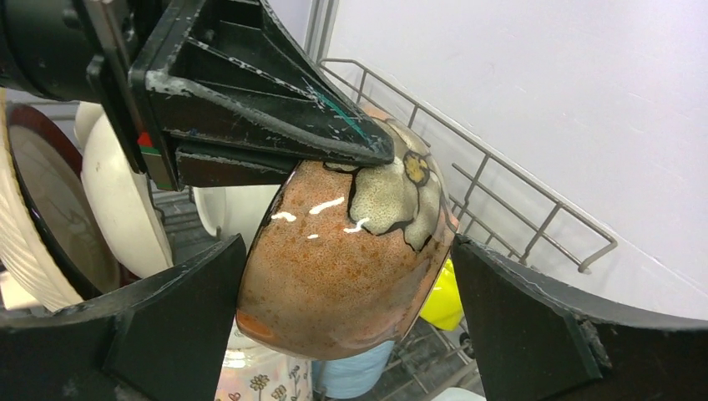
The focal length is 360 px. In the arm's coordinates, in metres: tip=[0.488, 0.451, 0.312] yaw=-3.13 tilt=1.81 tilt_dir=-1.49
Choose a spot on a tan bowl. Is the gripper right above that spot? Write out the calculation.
Tan bowl: pixel (350, 250)
Spot straight below the gripper: (348, 242)
Offset right in the image ~ -0.003 m
Offset up in the image ~ -0.020 m
Image right, in the arm's axes = (cos(yaw), sin(yaw)) = (cos(-3.13), sin(-3.13)) = (-1.000, -0.012)
Image up, in the arm's axes = (-sin(yaw), cos(yaw)) = (0.012, -1.000)
Move = offset right * image right + offset up * image up = -0.003 * (-1.000, -0.012) + (-0.020) * (0.012, -1.000) = (0.003, 0.020) m
Target = tip + move = (0.488, 0.451) + (0.003, 0.020) = (0.491, 0.471) m
Distance to move = sqrt(0.003**2 + 0.020**2) = 0.02022 m
Lined up (within 0.02 m)? 0.02022 >= 0.02, so no
